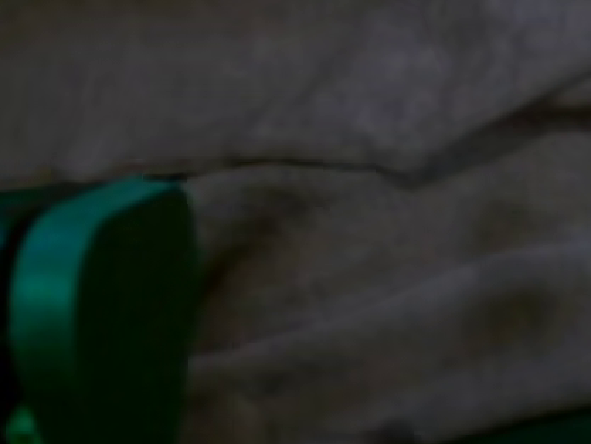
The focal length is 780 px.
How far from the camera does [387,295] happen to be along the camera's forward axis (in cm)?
21.6

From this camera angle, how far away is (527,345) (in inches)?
7.62

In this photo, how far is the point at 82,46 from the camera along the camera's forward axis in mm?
287

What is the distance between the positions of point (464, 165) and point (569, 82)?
0.04 meters

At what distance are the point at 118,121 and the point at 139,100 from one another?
0.41 inches

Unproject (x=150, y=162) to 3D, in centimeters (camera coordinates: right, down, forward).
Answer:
(-4.5, -1.8, 26.4)

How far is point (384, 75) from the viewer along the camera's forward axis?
22.8 cm

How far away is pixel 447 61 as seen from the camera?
21.9 cm

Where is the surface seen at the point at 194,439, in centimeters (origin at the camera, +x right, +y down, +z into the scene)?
(-2.9, 6.6, 23.5)

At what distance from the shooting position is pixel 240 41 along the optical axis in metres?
0.26

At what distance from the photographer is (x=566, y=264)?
0.633ft

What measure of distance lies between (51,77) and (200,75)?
62 millimetres

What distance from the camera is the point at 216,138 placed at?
0.830 feet

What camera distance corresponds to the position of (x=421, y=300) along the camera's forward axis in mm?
210

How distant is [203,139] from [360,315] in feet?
0.26

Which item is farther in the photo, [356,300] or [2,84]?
[2,84]

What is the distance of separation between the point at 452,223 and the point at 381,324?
0.03 meters

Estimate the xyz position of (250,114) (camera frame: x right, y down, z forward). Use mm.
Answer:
(-12, -32, 249)

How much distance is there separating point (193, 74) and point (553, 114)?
4.62 inches
